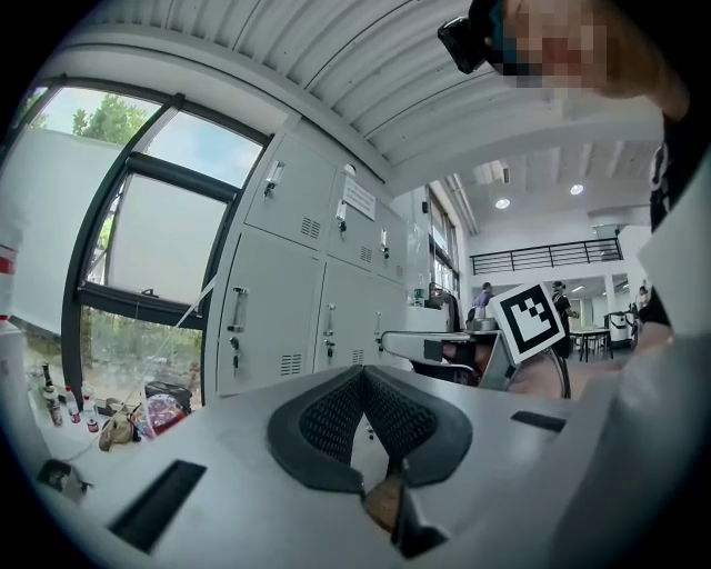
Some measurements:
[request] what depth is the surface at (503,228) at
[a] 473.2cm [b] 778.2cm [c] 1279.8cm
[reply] [a]
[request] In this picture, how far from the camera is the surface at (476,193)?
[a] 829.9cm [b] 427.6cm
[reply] [b]
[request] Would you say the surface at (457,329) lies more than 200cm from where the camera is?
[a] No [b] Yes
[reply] [b]
